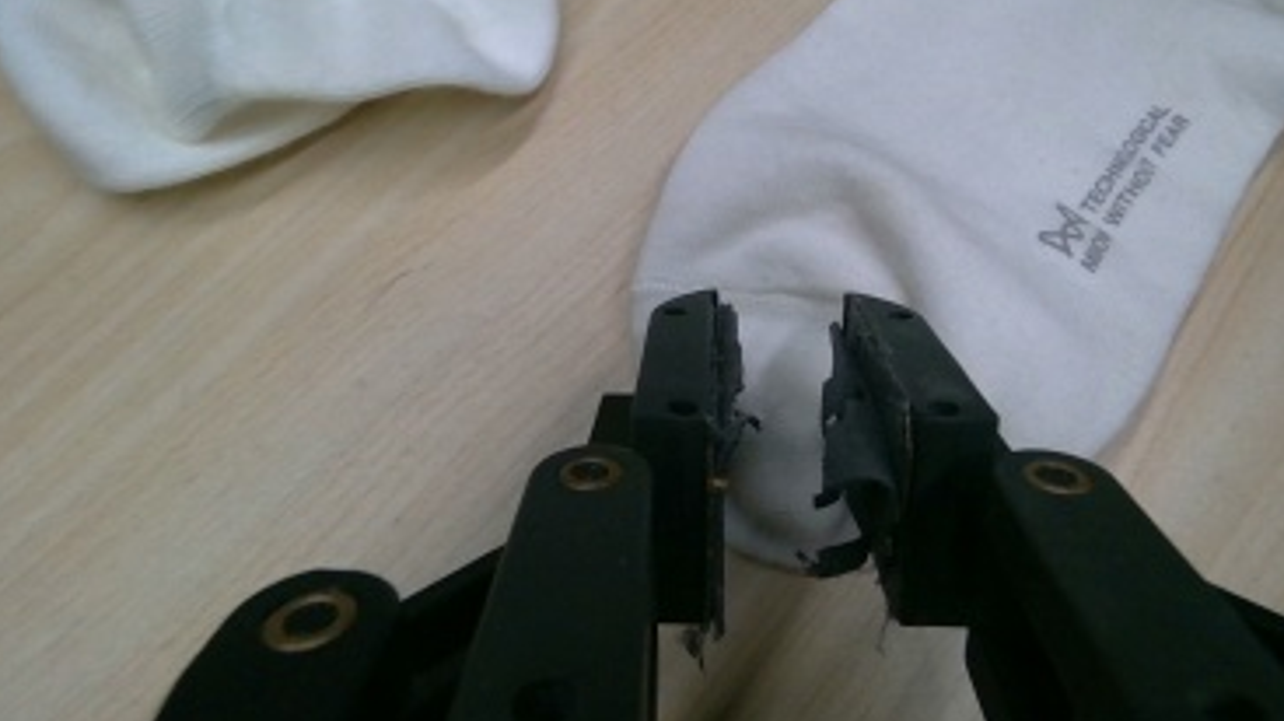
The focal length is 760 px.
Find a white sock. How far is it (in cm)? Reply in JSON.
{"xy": [981, 155], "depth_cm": 12.9}
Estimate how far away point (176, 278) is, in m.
0.119
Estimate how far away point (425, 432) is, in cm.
11.1
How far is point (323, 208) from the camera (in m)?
0.125
